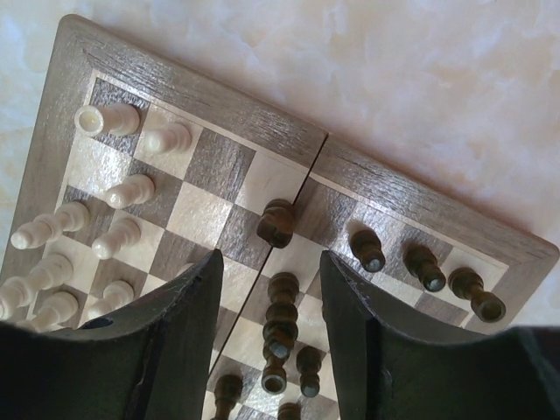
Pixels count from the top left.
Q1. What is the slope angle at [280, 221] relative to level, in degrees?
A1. 87

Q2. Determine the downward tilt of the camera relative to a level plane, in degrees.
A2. 74

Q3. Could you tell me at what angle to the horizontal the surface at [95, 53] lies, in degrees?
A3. 1

